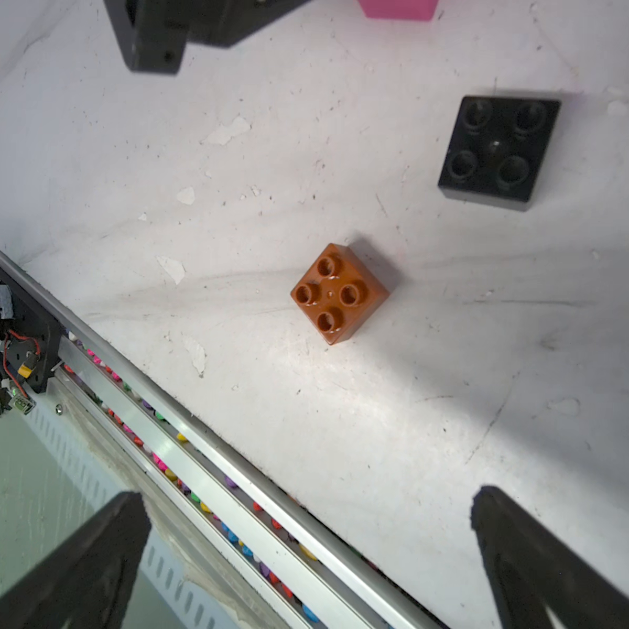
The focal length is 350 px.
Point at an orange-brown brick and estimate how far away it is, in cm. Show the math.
Pixel: (336, 293)
Opposite edges: (309, 319), (364, 265)
Span in pixels = √((364 − 309)² + (319 − 265)²) = 77 px
True span ≈ 3.4 cm
Depth = focal length × true span / span in pixels = 350 × 3.4 / 77 = 15.5 cm
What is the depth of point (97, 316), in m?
0.289
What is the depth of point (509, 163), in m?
0.120
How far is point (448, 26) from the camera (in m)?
0.148
